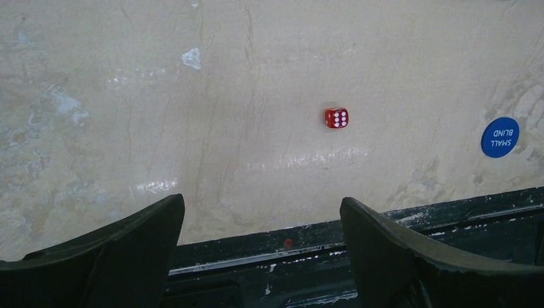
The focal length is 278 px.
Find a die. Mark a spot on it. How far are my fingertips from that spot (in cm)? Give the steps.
Where the fingertips would meet: pixel (261, 201), depth: about 14.8 cm
Die: pixel (335, 118), depth: about 26.0 cm
Forward = object depth - fingertip depth = 26.0 - 14.8 = 11.2 cm
Right of the fingertips: about 6.4 cm
Down from the fingertips: about -5.9 cm
Straight-line distance = sqrt(forward^2 + right^2 + down^2) = sqrt(11.2^2 + 6.4^2 + (-5.9)^2) = 14.2 cm
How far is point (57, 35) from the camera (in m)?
0.21
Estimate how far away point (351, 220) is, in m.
0.13
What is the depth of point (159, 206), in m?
0.12
